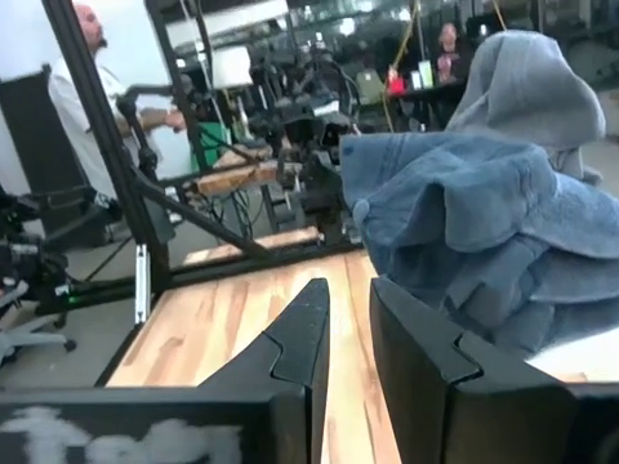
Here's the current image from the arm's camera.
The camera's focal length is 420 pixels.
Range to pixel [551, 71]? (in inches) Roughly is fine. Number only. 13
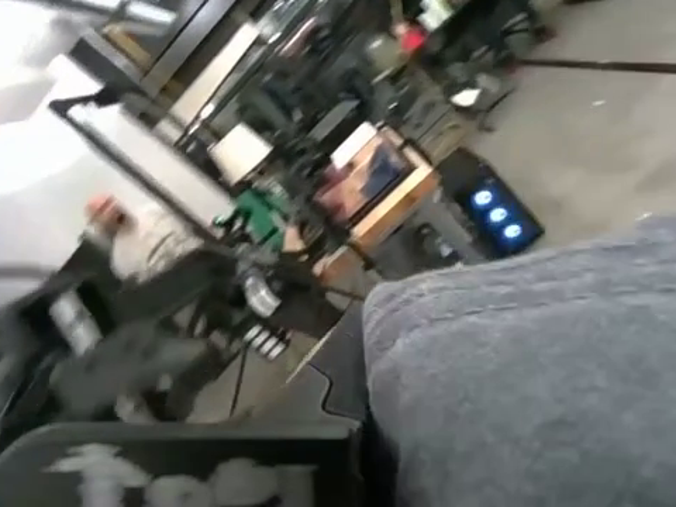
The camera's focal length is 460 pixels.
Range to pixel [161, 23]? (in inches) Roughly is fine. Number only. 133
